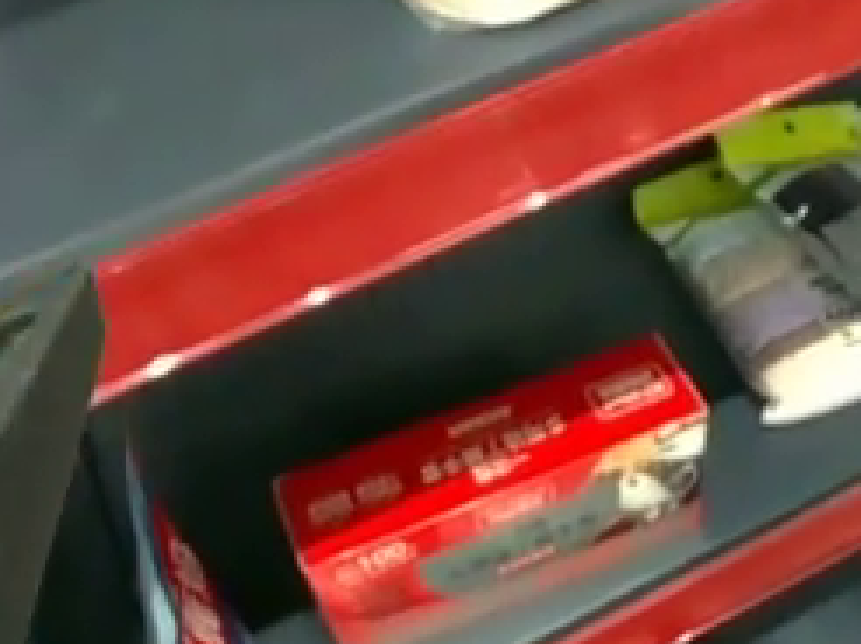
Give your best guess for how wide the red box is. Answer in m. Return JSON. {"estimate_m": 0.099}
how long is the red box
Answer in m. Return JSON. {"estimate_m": 0.228}
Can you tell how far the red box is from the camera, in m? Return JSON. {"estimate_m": 0.598}
